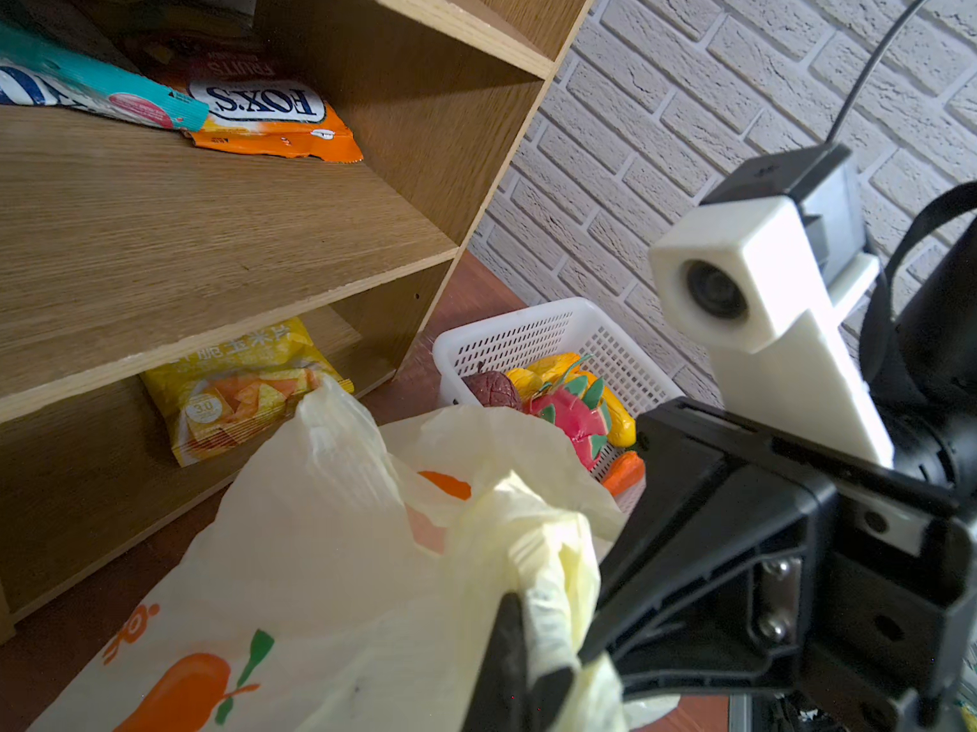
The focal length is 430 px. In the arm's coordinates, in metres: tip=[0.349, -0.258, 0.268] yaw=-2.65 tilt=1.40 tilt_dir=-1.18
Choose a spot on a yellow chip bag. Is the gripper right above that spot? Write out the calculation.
Yellow chip bag: at (224, 392)
Going straight down, the gripper lands at: (522, 614)
Error right in the image ≈ -0.134 m
Error up in the image ≈ 0.197 m
Image right, in the arm's axes = (cos(yaw), sin(yaw)) = (cos(-2.65), sin(-2.65)) = (-0.882, -0.472)
Image up, in the arm's axes = (-sin(yaw), cos(yaw)) = (0.472, -0.882)
Move = error right × image right + error up × image up = -0.134 × (-0.882, -0.472) + 0.197 × (0.472, -0.882) = (0.211, -0.111) m
Goal = tip + move = (0.349, -0.258) + (0.211, -0.111) = (0.560, -0.369) m
Distance to move = √(0.211² + (-0.111)²) = 0.238 m
Lined up (within 0.02 m)? 0.238 ≥ 0.02, so no
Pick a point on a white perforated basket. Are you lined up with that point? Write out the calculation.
White perforated basket: at (505, 342)
Going straight down, the gripper lands at: (522, 614)
Error right in the image ≈ 0.078 m, ignoring height (the point only appears left of the landing spot because of the viewpoint)
Error up in the image ≈ 0.366 m
Image right, in the arm's axes = (cos(yaw), sin(yaw)) = (cos(-2.65), sin(-2.65)) = (-0.882, -0.472)
Image up, in the arm's axes = (-sin(yaw), cos(yaw)) = (0.472, -0.882)
Move = error right × image right + error up × image up = 0.078 × (-0.882, -0.472) + 0.366 × (0.472, -0.882) = (0.104, -0.360) m
Goal = tip + move = (0.349, -0.258) + (0.104, -0.360) = (0.453, -0.618) m
Distance to move = √(0.104² + (-0.360)²) = 0.375 m
Lined up (within 0.02 m)? 0.375 ≥ 0.02, so no
